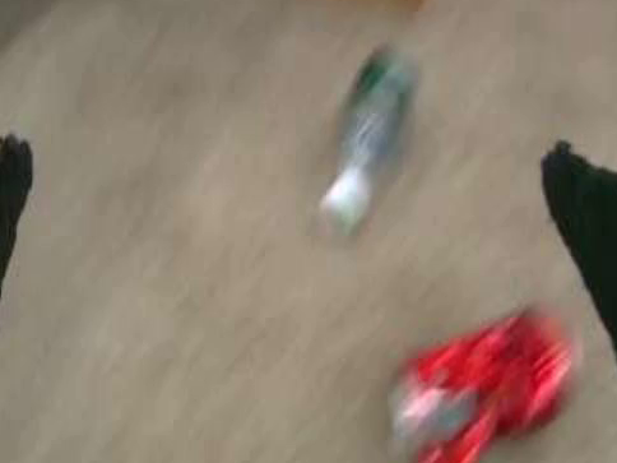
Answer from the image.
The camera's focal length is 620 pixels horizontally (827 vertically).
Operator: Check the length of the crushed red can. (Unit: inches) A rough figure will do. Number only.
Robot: 5
